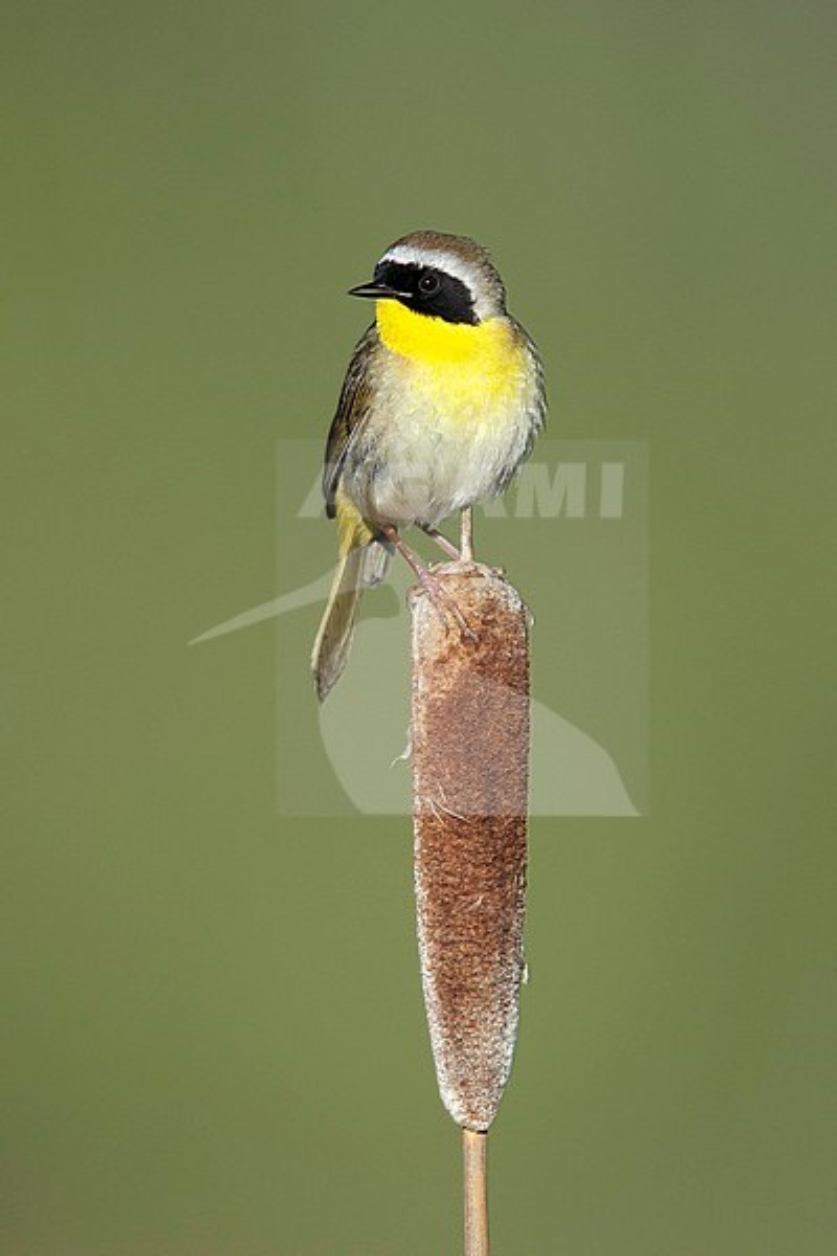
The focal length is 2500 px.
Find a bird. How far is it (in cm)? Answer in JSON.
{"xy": [421, 419], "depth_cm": 57.0}
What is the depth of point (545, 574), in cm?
59.4
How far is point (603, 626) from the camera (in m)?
0.602
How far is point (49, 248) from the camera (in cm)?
66.1
